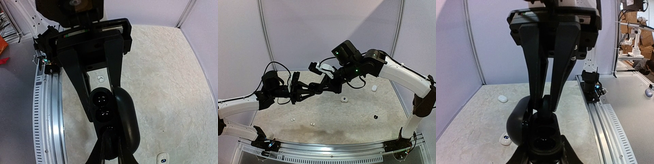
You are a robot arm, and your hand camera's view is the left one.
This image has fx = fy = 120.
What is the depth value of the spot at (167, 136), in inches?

14.3

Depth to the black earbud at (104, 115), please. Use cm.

10.3

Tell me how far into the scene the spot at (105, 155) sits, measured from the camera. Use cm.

8.2

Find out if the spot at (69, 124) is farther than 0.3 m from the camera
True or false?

true

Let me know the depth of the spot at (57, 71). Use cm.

43.3

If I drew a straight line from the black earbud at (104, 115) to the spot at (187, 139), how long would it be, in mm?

458

